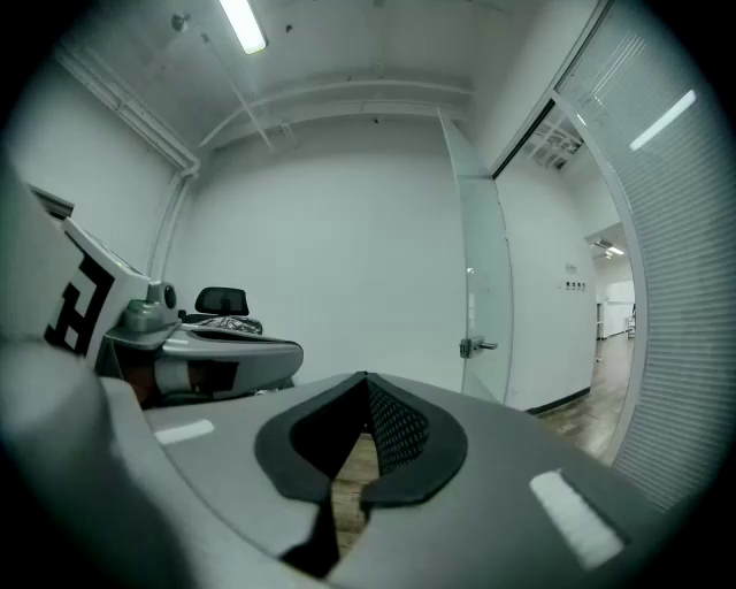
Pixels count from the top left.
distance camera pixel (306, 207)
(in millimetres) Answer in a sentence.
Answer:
Measured from the camera, pixel (306, 207) is 1468 millimetres away.
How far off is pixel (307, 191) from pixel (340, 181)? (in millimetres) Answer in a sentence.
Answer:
Pixel (340, 181) and pixel (307, 191) are 335 millimetres apart.
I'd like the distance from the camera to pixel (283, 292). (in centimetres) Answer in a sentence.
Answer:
Pixel (283, 292) appears at a camera distance of 143.1 centimetres.
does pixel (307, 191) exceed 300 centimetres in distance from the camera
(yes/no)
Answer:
no
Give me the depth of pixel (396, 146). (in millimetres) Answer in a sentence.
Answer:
Pixel (396, 146) is at a depth of 1462 millimetres.
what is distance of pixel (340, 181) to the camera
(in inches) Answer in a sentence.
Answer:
The camera sees pixel (340, 181) at a depth of 57.7 inches.
